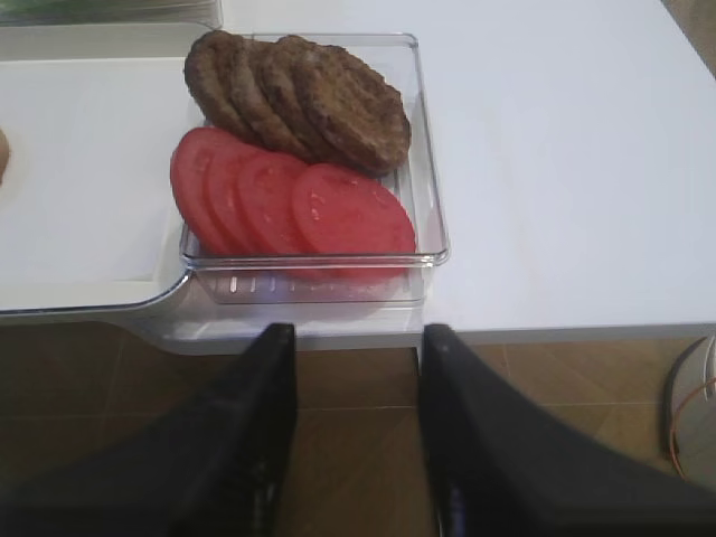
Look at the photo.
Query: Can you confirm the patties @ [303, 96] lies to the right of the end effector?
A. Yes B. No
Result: B.
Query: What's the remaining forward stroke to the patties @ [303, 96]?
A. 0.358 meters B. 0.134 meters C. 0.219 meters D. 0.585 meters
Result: C.
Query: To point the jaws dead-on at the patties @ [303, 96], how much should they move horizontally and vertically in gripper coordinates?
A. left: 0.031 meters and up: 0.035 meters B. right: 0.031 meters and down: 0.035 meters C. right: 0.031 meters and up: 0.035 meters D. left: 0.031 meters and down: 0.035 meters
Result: A.
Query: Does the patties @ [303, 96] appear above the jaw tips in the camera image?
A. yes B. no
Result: A.
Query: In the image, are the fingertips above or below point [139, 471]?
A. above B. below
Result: A.
